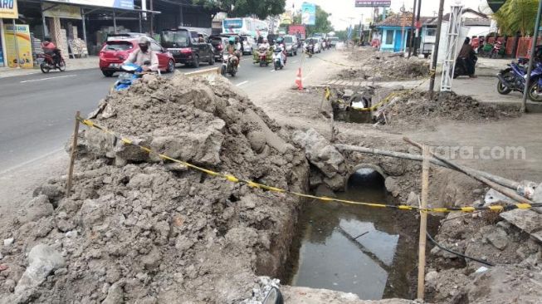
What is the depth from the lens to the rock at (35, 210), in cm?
407.0
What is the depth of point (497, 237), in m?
4.332
